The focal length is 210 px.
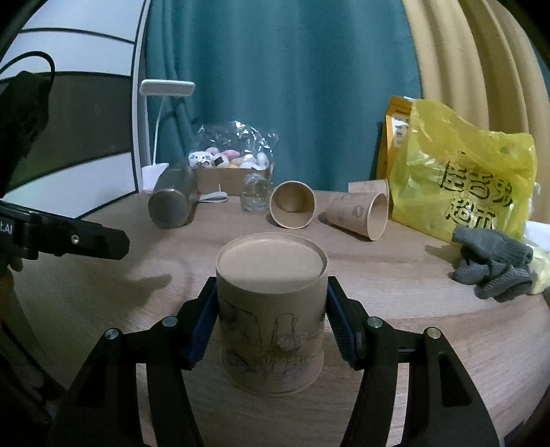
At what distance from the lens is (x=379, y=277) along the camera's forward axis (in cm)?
20.8

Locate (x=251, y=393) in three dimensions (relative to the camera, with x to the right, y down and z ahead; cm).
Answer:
(-1.2, 10.2, 9.8)

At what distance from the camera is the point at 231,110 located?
52.0 cm

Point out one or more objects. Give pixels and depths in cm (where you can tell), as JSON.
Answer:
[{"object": "small glass jar", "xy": [256, 194]}, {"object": "white lamp", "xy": [153, 176]}, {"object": "steel flask", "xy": [172, 203], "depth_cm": 30.0}, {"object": "yellow bag", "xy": [464, 179]}]

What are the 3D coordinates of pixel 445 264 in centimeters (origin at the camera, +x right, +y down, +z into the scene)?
(23.9, 5.3, 21.3)

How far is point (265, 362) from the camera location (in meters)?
0.087

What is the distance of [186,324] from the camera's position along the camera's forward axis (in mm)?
74

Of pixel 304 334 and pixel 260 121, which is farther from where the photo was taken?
pixel 260 121

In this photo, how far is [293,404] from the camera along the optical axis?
3.63 inches

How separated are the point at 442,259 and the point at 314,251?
0.838 feet

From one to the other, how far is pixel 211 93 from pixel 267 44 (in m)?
0.218

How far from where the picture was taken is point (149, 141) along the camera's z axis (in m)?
0.596

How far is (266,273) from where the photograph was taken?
0.090 meters

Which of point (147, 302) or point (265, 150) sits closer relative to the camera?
point (147, 302)

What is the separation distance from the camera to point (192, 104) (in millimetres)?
525

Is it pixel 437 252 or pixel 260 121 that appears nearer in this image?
pixel 437 252

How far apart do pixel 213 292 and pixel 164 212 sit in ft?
0.836

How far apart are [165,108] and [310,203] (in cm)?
52.0
